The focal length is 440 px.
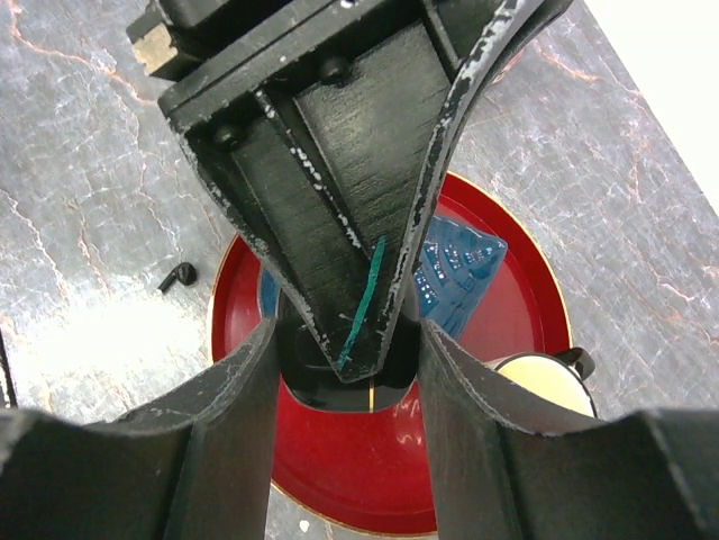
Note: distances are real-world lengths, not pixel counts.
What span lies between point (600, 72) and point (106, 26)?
21.64 inches

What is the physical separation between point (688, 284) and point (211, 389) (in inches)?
21.18

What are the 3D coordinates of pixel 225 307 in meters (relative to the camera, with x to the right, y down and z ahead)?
(-0.100, 0.028, 0.333)

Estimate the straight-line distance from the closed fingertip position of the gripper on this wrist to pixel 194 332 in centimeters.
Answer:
22.4

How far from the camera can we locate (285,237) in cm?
11.5

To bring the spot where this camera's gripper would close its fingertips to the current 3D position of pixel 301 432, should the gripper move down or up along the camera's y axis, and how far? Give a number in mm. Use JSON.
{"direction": "down", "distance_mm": 99}

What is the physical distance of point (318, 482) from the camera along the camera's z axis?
319mm

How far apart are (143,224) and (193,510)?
331 millimetres

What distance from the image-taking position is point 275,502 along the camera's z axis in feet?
1.024

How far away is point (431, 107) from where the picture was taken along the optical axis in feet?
0.321

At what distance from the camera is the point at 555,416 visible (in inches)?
2.79

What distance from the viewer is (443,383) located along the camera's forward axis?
0.102m

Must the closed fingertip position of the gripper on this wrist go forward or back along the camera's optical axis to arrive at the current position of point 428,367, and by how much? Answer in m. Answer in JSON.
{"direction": "back", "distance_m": 0.028}

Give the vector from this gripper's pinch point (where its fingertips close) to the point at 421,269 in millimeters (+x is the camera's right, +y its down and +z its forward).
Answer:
(55, -22, 215)

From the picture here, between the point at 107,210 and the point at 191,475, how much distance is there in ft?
1.130

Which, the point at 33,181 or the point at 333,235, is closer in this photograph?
the point at 333,235

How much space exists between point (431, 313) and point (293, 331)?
9.24 inches

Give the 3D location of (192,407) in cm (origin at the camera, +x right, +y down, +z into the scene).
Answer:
(-3.0, 2.5, 7.9)

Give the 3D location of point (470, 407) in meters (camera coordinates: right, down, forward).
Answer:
(0.020, 0.025, 0.080)

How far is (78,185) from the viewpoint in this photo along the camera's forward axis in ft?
1.142

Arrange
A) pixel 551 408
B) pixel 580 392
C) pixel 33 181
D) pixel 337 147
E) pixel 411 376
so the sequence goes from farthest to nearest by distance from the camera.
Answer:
pixel 33 181
pixel 580 392
pixel 411 376
pixel 337 147
pixel 551 408

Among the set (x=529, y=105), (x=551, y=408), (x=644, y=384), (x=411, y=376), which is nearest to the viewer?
(x=551, y=408)

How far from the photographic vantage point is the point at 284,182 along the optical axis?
11.0 cm

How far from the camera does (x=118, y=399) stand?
0.309m

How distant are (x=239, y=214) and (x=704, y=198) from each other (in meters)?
0.602

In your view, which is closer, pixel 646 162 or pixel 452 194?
pixel 452 194
